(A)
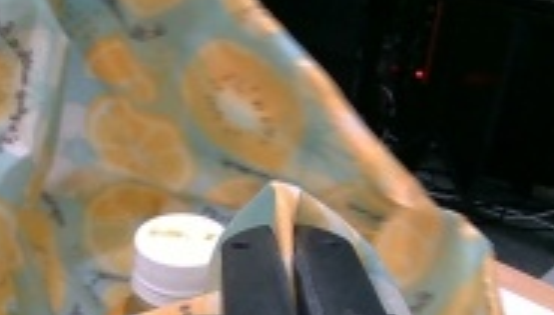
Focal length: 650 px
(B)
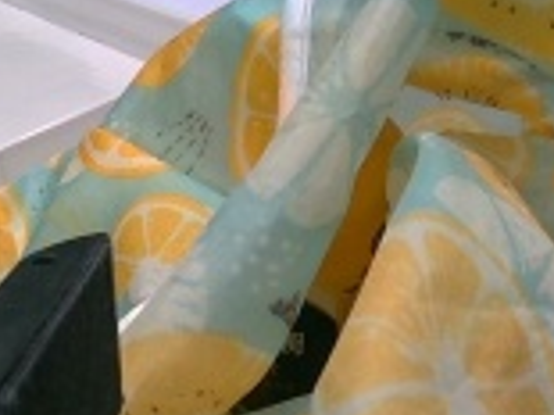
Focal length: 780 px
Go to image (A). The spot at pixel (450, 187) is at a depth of 2.13m.
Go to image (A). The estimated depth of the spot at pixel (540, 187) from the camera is 2.07m.
